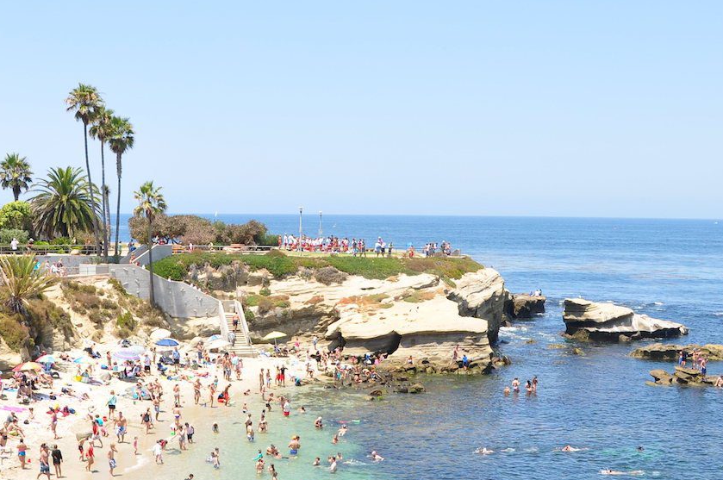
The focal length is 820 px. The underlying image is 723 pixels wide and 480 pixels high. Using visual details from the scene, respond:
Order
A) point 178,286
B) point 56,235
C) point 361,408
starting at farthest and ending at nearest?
point 56,235 > point 178,286 > point 361,408

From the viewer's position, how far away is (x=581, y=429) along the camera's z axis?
43.4 metres

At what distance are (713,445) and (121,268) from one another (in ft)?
129

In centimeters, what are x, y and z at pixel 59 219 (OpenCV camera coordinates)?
(-2533, -167, 6802)

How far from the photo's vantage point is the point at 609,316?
70508 millimetres

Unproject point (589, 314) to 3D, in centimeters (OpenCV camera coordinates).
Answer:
(1944, 644, 7120)

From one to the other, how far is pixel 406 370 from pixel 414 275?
13.6 meters

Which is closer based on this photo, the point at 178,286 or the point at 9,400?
the point at 9,400

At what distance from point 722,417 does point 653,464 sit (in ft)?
35.7

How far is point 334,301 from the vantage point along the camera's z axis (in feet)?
215

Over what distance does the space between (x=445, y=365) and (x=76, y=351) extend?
975 inches

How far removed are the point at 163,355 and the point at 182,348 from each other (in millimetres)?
3529

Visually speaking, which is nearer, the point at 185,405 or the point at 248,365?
the point at 185,405

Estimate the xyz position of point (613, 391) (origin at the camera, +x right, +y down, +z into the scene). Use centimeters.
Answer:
(1579, 962, 5221)

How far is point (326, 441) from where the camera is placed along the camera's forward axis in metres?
39.5

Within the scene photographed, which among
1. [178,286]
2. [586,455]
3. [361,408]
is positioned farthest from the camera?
[178,286]

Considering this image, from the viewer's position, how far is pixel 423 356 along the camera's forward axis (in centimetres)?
5798

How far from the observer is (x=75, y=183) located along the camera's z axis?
6778cm

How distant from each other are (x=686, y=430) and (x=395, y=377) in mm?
18195

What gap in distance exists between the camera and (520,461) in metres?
37.8

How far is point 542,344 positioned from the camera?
68.7m

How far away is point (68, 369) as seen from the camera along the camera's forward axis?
45517mm

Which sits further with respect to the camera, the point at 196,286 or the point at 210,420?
the point at 196,286
